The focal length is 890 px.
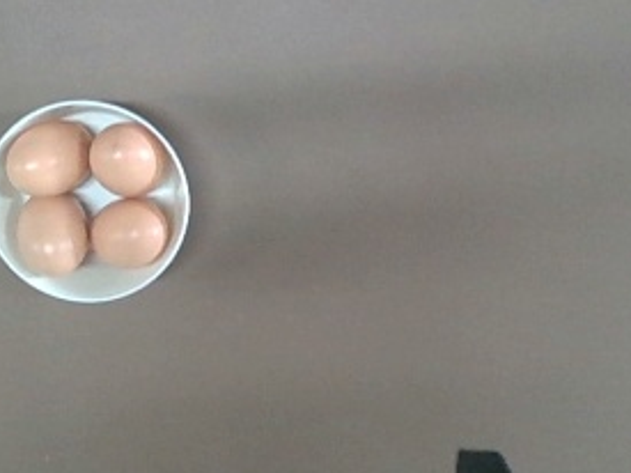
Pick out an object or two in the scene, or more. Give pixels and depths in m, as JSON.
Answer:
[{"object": "bowl", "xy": [86, 203], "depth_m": 0.529}]

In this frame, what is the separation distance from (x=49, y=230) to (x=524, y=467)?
0.349 meters

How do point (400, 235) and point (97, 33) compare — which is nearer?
point (97, 33)

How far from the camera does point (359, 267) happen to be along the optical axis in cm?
57.3

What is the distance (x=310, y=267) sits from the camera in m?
0.571

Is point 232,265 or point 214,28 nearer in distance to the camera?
point 214,28

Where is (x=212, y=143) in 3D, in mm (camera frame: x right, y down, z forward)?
(-64, -58, 545)

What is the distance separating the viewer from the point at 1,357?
576 millimetres

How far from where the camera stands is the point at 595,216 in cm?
57.3

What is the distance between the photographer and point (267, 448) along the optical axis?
60.4 centimetres

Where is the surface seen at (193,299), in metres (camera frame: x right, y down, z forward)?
(-0.078, 0.040, 0.573)

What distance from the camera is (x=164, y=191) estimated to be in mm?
528

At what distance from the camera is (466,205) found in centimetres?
56.6

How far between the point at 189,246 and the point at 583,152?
0.254 meters

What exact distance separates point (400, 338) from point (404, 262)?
0.168ft

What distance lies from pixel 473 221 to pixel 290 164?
0.122 meters

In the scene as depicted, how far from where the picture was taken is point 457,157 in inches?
21.94

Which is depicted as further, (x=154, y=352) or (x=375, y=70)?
(x=154, y=352)
